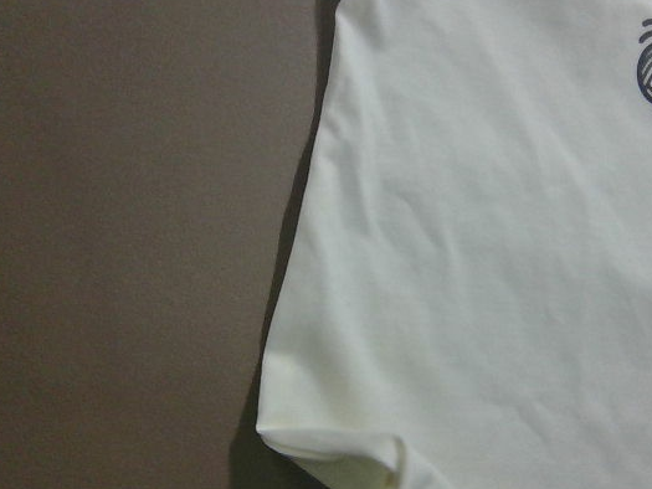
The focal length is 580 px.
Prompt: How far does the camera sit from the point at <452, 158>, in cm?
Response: 21.9 centimeters

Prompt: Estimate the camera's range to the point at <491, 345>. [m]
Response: 0.211 meters

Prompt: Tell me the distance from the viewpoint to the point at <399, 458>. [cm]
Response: 16.1 centimeters

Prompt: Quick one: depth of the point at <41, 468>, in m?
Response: 0.159 meters

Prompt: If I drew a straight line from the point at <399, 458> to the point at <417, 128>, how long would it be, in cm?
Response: 11.8 centimeters

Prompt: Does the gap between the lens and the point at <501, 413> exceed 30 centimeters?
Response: No

